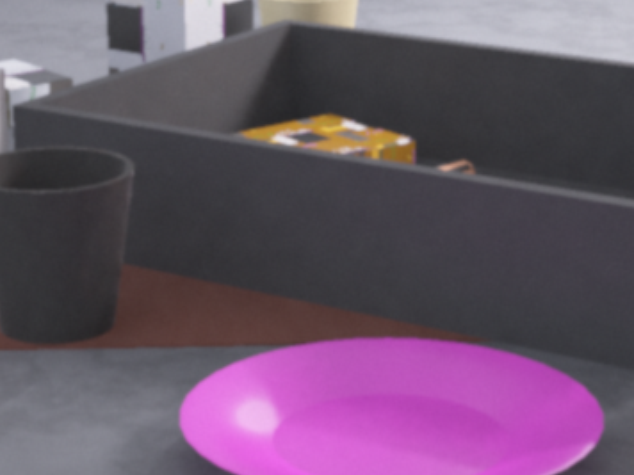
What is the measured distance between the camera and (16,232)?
2.992 feet

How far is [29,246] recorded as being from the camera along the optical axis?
0.914m

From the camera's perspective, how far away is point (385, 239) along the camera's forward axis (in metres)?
0.956

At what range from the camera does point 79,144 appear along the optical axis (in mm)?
1043

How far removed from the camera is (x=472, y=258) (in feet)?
3.059

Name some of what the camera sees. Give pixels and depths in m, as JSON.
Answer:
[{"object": "plate", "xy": [390, 420], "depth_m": 0.840}]

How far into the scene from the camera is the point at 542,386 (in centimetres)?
85.1

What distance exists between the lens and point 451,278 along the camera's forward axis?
0.941m
